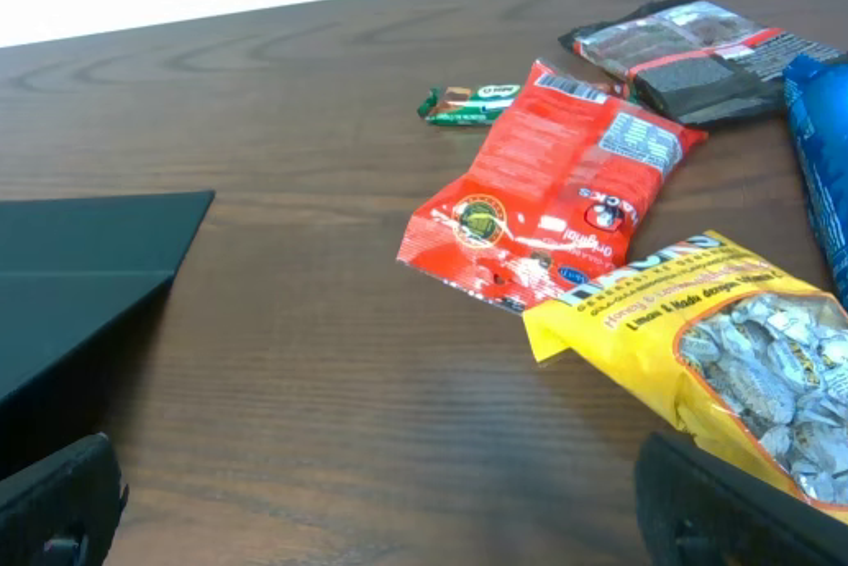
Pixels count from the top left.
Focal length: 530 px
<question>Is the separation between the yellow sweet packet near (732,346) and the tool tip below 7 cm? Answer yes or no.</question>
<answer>No</answer>
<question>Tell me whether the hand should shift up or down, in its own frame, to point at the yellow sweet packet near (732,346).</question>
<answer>Down</answer>
